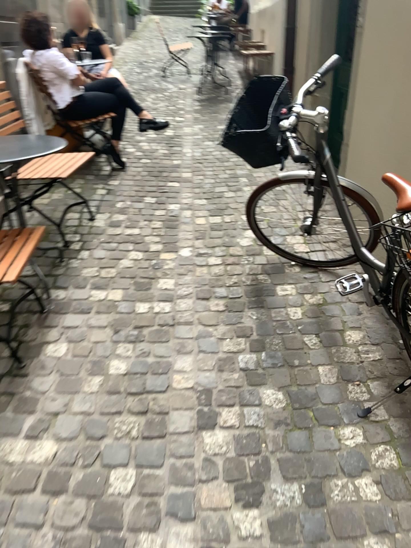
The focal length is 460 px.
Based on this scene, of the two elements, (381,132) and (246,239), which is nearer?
(381,132)

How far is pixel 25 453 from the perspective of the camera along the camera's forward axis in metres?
1.63

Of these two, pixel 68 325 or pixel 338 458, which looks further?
pixel 68 325

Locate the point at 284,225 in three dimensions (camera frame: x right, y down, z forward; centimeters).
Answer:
(51, -27, 291)

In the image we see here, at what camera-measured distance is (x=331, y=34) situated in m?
3.63

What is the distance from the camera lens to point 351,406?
1.79 m

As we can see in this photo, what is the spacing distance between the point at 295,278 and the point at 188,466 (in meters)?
1.27

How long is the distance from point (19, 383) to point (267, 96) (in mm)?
1657

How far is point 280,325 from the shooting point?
2.24 meters

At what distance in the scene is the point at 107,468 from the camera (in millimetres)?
1594

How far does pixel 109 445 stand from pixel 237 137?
4.39 ft

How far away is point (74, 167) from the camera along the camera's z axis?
2.84m

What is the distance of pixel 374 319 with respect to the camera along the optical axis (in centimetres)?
223

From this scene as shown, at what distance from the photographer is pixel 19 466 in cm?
159

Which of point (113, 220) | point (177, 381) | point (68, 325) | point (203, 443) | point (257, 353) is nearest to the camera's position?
point (203, 443)

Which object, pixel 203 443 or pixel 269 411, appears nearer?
pixel 203 443

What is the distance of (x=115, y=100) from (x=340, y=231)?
92.7 inches

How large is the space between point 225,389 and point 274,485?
1.50 feet

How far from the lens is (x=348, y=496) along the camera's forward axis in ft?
4.90

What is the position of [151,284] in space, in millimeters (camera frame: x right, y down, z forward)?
(-292, 93, 2549)

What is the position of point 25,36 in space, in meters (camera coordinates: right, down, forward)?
(-1.39, -1.80, 3.56)

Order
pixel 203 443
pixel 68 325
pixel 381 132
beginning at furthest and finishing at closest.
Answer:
pixel 381 132 → pixel 68 325 → pixel 203 443

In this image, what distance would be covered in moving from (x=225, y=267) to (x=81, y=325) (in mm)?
896
